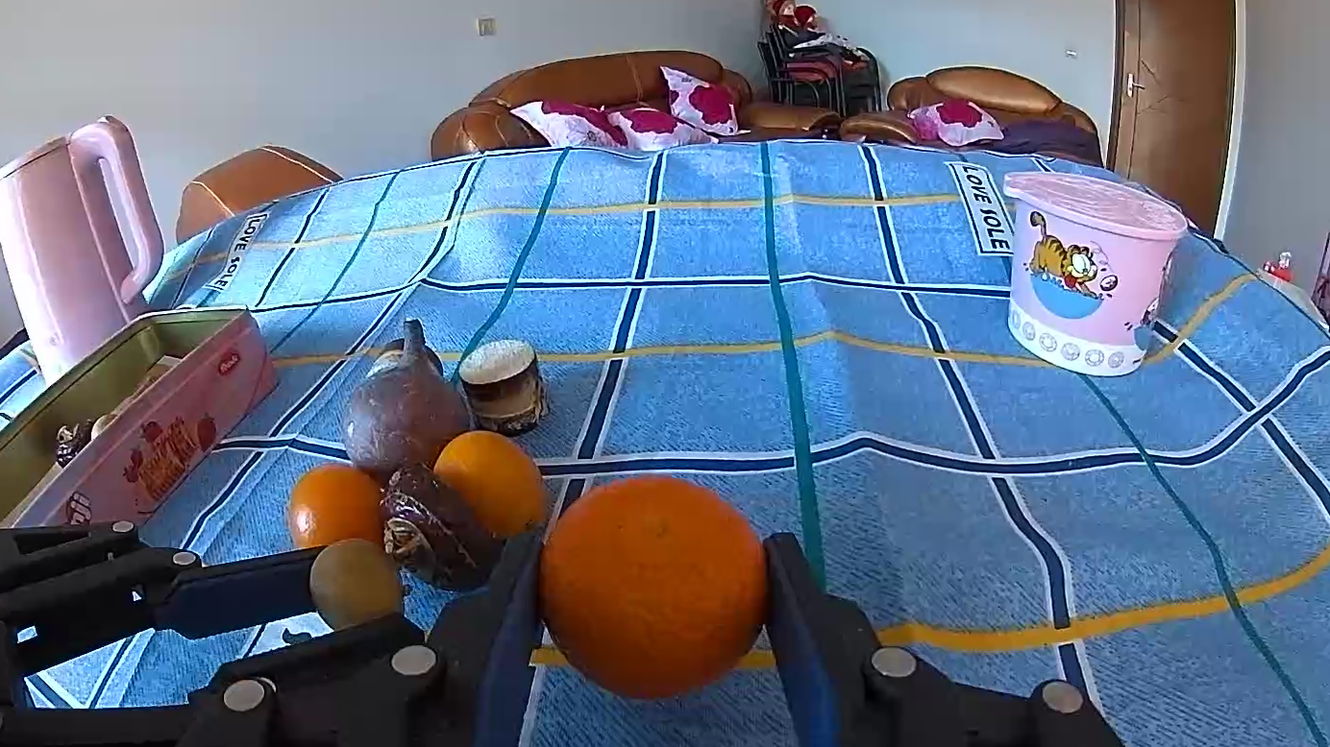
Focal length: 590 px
Q: If you rotated the image a half turn, which side of the small round yellow-brown fruit at (355, 584) would the large orange at (653, 580) be on, right or left?
A: left
Q: At a constant speed, which of the large orange at (653, 580) or the round orange at (499, 480) would the camera reach later if heading straight for it?
A: the round orange
Q: Which direction, left or right in the image, do you nudge the small round yellow-brown fruit at (355, 584) to move it farther from the large orange at (653, 580)?
A: left
Q: To set a cup down right next to the pink tub at (1092, 242), which side of the image should it go on, right or left?
A: right
Q: Imagine wiping the image blank with a sideways stroke beginning at the left border. Does the pink tub at (1092, 242) vanish ahead of the centre point?
A: no
